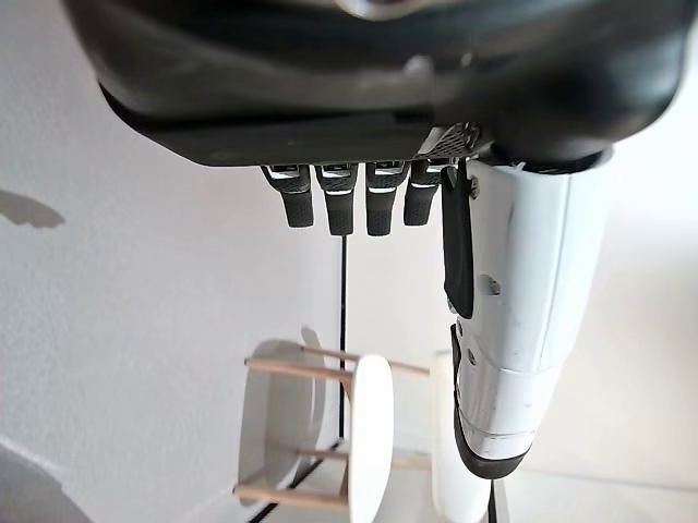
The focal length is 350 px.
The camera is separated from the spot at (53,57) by 1.8 ft.
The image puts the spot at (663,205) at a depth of 4.0 ft.
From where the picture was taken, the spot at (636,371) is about 4.1 ft away.
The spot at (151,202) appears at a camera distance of 2.4 ft.
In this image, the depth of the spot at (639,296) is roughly 4.1 ft.
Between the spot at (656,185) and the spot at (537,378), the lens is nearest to the spot at (537,378).
